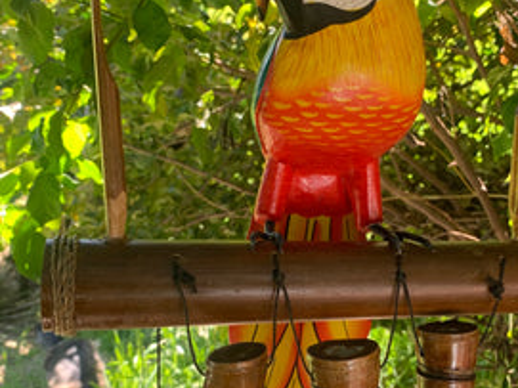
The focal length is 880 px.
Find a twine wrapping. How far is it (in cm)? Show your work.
Location: (64, 283)
Edges: (64, 234), (64, 335)
Size in pixels = 335 - 234 = 101 px
Physical size: about 4.4 cm
Distance = focal length * physical size / size in pixels = 880 * 4.4 / 101 = 38.3 cm
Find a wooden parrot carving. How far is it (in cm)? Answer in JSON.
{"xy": [325, 92], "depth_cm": 41.2}
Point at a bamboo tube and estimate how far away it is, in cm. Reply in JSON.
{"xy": [306, 283], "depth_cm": 40.4}
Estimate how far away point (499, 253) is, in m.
0.43
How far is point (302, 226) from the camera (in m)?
0.48
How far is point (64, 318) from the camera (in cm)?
38.7
